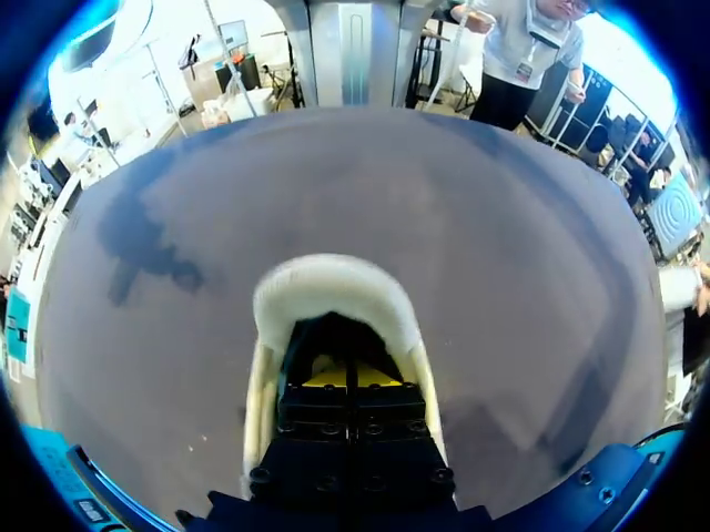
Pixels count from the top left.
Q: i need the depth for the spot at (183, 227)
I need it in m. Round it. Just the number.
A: 0.21
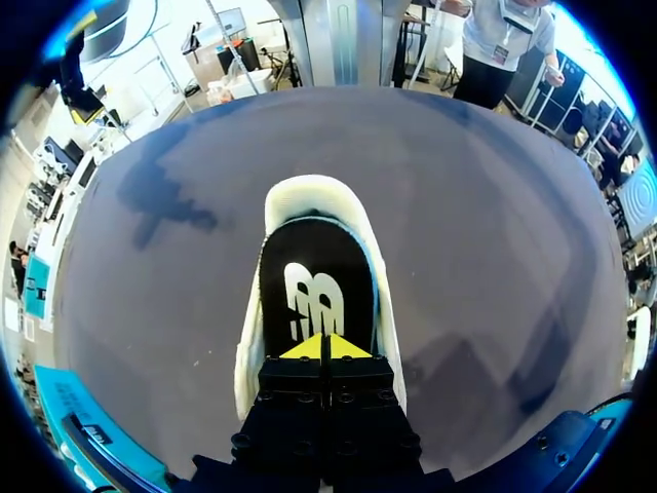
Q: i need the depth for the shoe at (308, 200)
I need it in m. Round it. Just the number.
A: 0.09
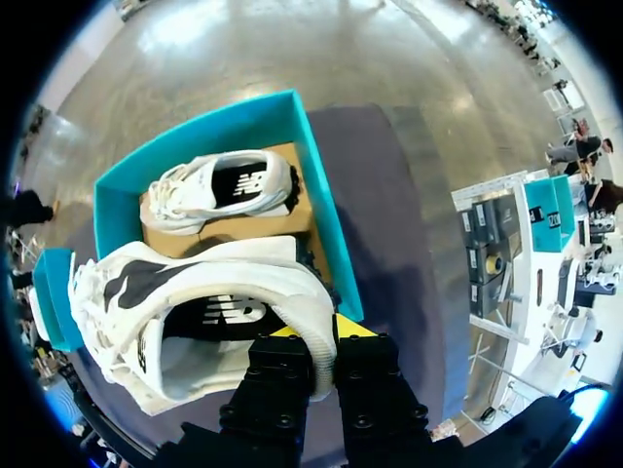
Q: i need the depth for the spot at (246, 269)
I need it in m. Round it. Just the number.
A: 0.09
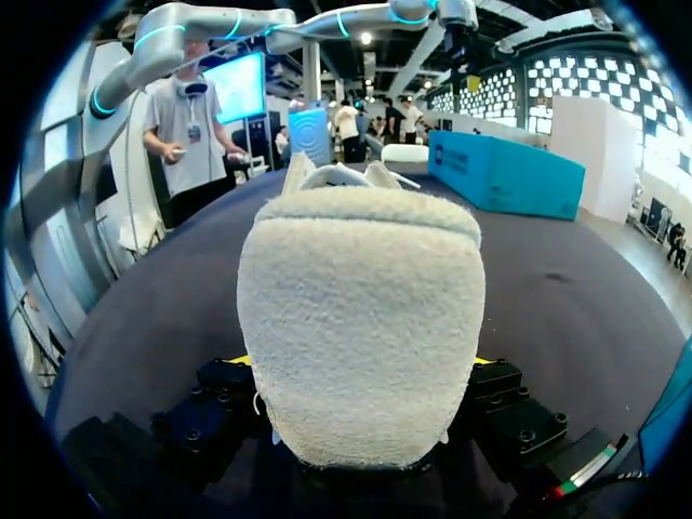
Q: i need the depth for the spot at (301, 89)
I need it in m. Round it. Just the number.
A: 4.40
